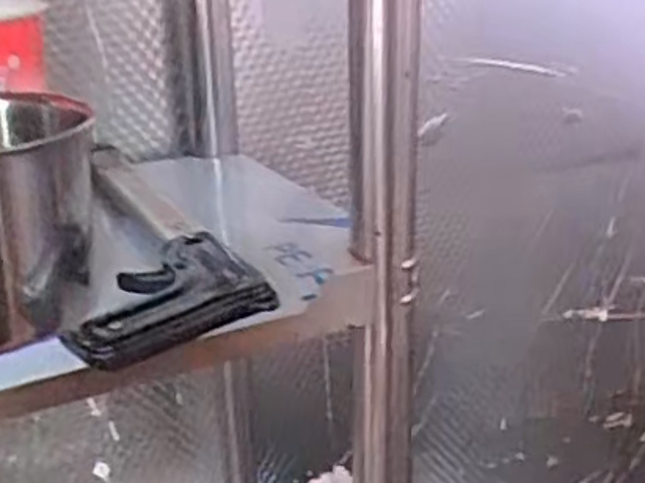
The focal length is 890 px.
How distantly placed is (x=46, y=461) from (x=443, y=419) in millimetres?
474

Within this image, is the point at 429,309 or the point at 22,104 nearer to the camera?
the point at 22,104

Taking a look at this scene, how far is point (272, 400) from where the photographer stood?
878mm

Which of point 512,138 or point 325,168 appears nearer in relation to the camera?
point 325,168

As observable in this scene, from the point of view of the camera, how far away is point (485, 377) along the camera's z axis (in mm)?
1047

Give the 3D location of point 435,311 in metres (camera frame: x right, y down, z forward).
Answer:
(0.118, 0.074, 0.947)

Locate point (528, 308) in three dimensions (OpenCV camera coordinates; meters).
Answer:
(0.234, 0.077, 1.036)

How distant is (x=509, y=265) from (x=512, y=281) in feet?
0.069

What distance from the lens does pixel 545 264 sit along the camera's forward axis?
3.342ft

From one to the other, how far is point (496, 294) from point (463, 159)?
0.548ft

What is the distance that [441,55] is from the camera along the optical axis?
852 mm

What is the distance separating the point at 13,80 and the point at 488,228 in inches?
23.18

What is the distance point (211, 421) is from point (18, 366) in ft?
1.516

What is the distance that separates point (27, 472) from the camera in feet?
2.534

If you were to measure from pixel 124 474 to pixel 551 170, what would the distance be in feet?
1.805

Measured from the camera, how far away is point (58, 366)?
0.416 meters

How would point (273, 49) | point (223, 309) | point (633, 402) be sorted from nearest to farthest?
point (223, 309)
point (273, 49)
point (633, 402)

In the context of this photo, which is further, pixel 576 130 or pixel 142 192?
pixel 576 130

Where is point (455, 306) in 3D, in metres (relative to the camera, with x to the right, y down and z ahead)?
(0.142, 0.070, 0.963)

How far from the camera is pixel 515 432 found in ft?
3.610

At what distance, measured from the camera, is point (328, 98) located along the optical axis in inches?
32.02

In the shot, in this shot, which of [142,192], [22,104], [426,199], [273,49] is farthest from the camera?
[426,199]

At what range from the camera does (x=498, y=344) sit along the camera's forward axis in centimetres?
103.2
